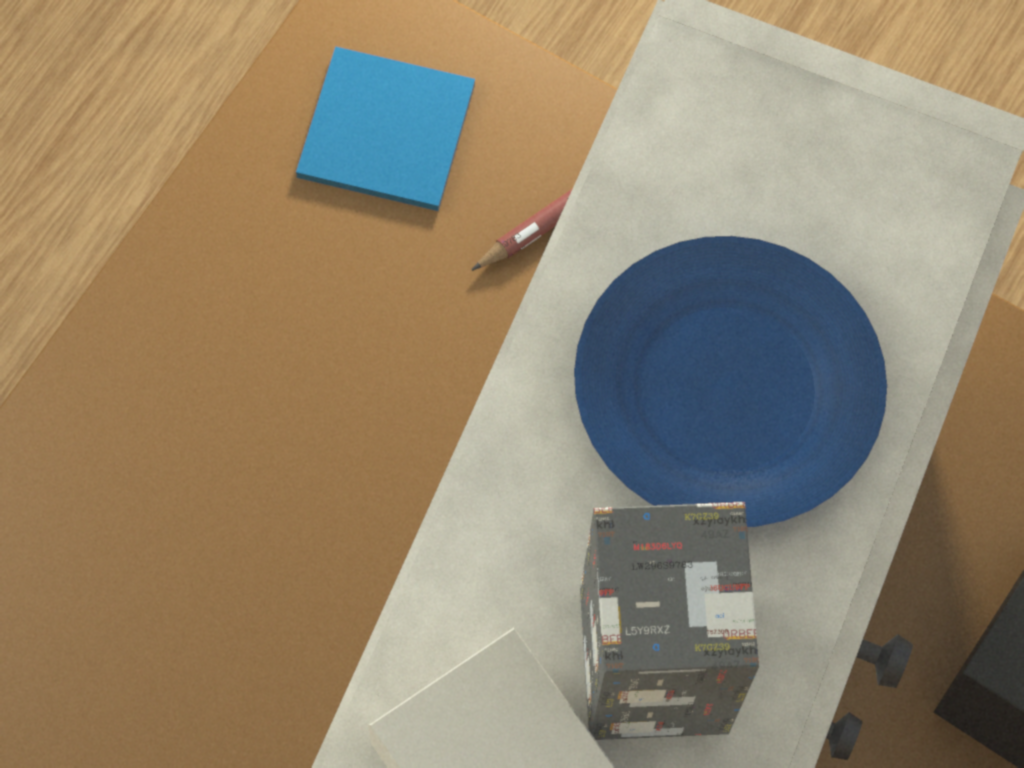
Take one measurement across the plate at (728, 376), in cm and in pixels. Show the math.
Physical span ≈ 15.0 cm
Endpoints: (578, 343), (884, 412)
Span in the image = √((884 − 578)² + (412 − 343)²) = 314 px
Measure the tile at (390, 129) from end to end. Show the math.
Physical span ≈ 9.7 cm
Endpoints: (315, 111), (457, 145)
Span in the image = √((457 − 315)² + (145 − 111)²) = 146 px
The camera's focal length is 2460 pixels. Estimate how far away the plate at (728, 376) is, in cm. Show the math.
Depth = focal length × physical span ÷ span in the image = 2460 × 15.0 ÷ 314 = 117.5 cm
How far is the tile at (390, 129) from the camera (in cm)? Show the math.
Depth = focal length × physical span ÷ span in the image = 2460 × 9.7 ÷ 146 = 163.4 cm
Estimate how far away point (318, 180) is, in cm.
162.1
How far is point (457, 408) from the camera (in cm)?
157.0
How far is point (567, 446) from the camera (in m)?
1.192
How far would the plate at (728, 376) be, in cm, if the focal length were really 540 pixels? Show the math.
Depth = focal length × physical span ÷ span in the image = 540 × 15.0 ÷ 314 = 25.8 cm
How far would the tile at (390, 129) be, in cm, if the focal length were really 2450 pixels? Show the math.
Depth = focal length × physical span ÷ span in the image = 2450 × 9.7 ÷ 146 = 162.8 cm
